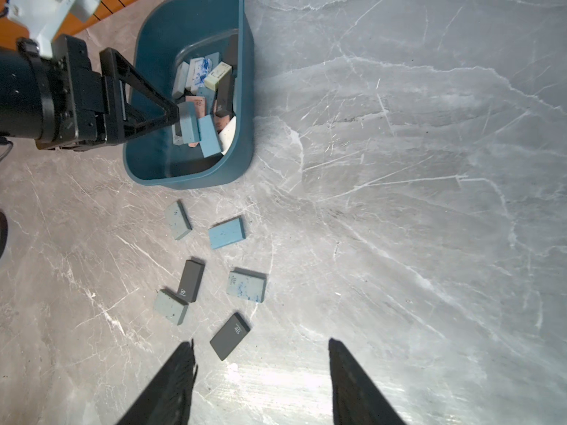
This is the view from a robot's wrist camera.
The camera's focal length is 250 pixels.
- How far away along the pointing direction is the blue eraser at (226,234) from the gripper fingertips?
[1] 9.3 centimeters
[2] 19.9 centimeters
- 2
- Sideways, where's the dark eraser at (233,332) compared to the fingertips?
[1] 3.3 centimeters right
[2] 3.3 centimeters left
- 2
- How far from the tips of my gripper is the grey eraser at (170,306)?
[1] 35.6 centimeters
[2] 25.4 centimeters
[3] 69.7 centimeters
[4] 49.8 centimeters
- 2
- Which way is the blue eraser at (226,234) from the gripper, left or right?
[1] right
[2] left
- 2
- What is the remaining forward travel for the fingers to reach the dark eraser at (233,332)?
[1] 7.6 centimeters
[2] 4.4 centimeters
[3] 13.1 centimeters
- 3
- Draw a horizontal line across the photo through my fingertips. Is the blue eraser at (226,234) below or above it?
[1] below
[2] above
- 2
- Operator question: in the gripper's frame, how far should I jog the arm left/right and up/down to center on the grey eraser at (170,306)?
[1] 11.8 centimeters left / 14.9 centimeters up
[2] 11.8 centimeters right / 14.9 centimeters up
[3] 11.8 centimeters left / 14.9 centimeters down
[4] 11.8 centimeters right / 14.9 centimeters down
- 3
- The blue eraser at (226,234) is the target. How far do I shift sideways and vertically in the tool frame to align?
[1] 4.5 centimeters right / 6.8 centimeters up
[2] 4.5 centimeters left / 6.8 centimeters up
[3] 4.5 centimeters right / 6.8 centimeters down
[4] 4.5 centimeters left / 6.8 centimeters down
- 4
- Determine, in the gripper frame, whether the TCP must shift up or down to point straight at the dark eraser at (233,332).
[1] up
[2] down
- 2
